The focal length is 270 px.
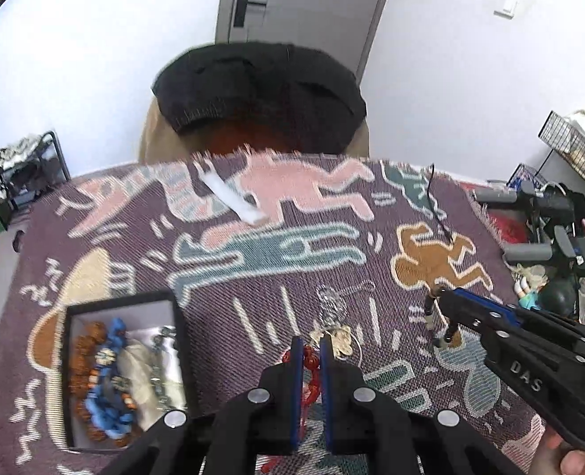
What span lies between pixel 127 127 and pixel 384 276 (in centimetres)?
168.8

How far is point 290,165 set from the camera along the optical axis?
0.40 metres

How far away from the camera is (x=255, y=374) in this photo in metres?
0.21

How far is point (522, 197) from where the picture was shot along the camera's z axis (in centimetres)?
38.7

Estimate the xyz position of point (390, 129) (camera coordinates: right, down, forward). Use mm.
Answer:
(511, -596, 1329)

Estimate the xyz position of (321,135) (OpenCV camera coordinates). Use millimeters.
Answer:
(59, -222, 558)

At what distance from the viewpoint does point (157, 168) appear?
357 millimetres

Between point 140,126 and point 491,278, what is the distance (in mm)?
1777

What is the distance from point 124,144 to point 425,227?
1.74 m

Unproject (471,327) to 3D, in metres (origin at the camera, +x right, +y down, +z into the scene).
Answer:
(0.111, 0.053, 0.136)

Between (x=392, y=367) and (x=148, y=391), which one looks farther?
(x=392, y=367)

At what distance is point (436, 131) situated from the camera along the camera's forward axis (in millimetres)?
1016

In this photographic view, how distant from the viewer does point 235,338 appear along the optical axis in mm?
231

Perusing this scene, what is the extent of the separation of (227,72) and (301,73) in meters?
0.16

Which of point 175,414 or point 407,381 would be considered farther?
point 407,381

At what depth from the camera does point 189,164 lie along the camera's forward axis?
370 millimetres

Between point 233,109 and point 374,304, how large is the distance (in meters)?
0.43

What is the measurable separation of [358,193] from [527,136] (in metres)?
0.73

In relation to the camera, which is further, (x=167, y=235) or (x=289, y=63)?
(x=289, y=63)

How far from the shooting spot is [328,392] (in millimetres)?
77

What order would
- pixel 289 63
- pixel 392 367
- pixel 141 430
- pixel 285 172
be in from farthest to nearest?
pixel 289 63, pixel 285 172, pixel 392 367, pixel 141 430

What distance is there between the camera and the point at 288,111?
1.774 feet

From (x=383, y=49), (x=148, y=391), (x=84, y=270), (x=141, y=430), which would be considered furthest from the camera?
(x=383, y=49)
